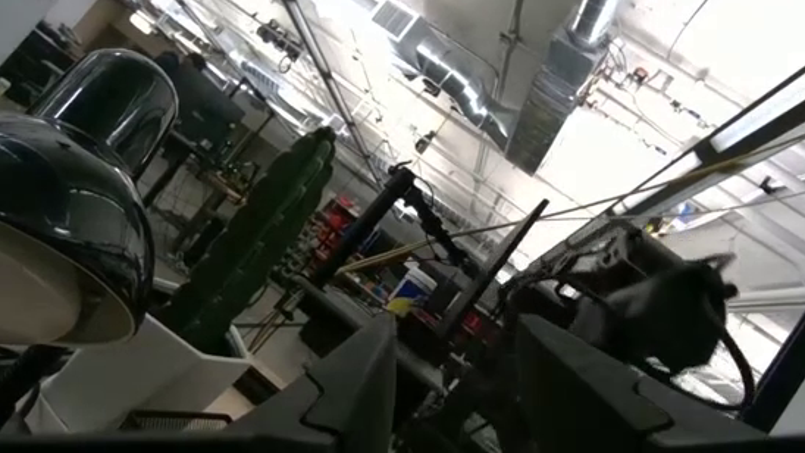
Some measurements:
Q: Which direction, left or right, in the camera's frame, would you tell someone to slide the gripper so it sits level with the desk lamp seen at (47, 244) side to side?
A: Left.
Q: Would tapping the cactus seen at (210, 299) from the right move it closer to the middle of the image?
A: No.
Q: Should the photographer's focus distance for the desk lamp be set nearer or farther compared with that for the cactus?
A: Nearer.
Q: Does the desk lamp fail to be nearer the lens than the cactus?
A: No.
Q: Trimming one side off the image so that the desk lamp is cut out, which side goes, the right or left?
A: Left.
